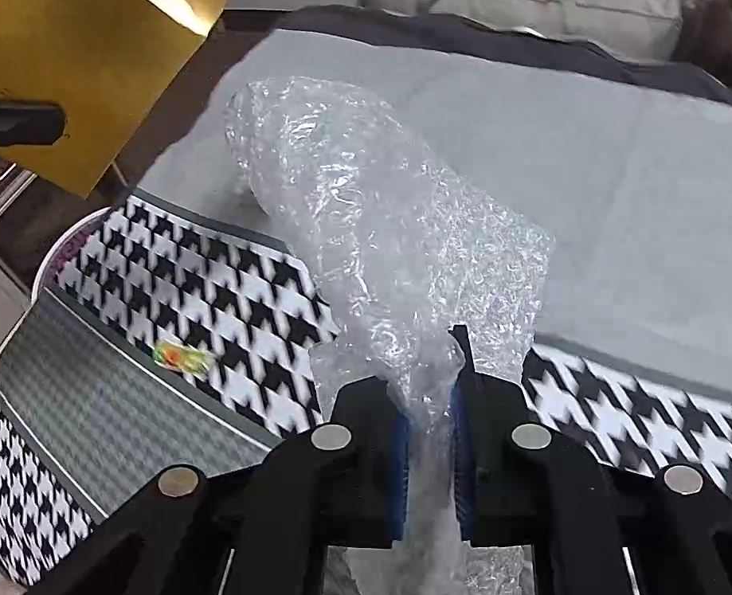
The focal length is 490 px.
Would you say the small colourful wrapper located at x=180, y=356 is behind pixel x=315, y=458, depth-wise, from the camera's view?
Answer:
yes
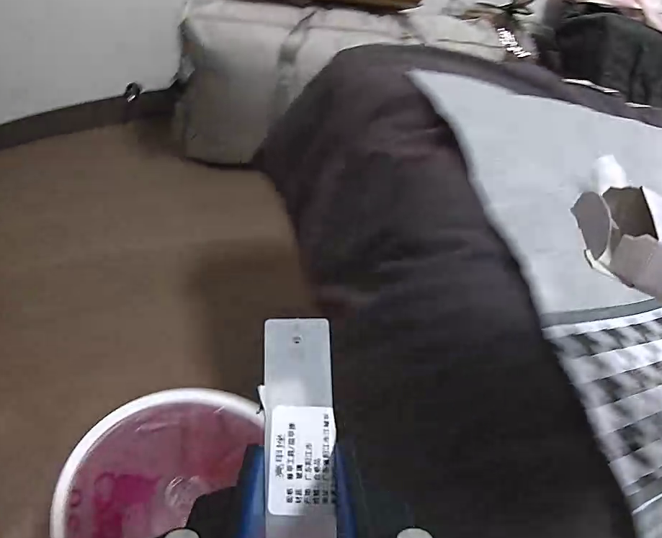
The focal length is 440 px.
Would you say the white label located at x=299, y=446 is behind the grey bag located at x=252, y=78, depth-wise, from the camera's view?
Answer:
no
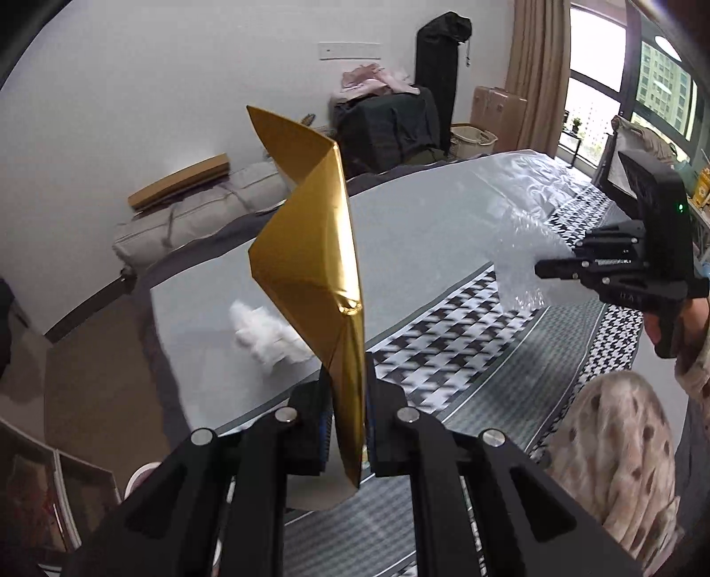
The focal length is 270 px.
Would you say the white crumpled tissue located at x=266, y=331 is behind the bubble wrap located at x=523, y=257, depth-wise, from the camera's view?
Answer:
yes
